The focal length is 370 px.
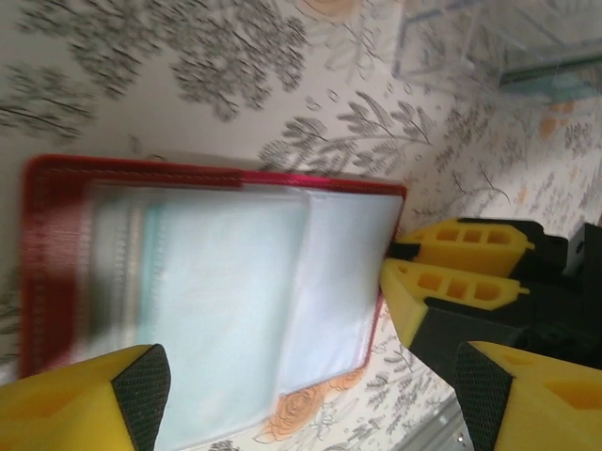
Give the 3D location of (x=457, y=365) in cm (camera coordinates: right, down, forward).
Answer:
(3.9, 3.5, 9.2)

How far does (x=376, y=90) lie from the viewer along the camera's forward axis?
0.509ft

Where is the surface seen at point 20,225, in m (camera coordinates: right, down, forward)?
(-0.069, 0.000, 0.088)

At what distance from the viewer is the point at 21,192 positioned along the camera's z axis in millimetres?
86

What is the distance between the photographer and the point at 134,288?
0.11 m

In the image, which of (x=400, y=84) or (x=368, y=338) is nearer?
(x=400, y=84)

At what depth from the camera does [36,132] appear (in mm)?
85

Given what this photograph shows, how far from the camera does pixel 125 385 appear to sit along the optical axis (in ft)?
0.24

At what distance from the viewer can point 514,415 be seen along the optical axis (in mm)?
68

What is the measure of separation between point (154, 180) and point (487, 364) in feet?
0.31

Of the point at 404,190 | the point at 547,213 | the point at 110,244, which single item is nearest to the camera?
the point at 110,244

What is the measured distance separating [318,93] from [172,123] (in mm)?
56

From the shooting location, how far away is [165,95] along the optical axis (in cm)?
10.1

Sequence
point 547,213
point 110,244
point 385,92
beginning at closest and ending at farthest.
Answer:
point 110,244
point 385,92
point 547,213

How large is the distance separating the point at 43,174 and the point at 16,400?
51mm

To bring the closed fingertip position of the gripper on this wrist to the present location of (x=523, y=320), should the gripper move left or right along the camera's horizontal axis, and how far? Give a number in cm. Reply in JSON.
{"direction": "right", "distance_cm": 7.9}

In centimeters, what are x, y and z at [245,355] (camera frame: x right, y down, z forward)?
(-2.3, 5.0, 14.2)

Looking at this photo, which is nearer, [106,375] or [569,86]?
[106,375]

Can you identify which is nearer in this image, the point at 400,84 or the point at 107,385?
the point at 107,385

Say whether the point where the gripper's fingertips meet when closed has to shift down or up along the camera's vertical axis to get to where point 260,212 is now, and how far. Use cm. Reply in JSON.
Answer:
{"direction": "up", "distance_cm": 3.9}

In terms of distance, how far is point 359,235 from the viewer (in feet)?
0.55

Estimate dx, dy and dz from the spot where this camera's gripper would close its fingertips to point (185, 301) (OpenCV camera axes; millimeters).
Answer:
(-40, -10, 25)

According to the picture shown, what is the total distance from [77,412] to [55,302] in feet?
0.16

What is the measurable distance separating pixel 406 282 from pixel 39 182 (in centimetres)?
14.0

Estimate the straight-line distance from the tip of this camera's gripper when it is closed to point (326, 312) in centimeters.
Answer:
7.6

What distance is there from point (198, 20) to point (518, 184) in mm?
284

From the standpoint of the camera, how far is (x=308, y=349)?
6.68 inches
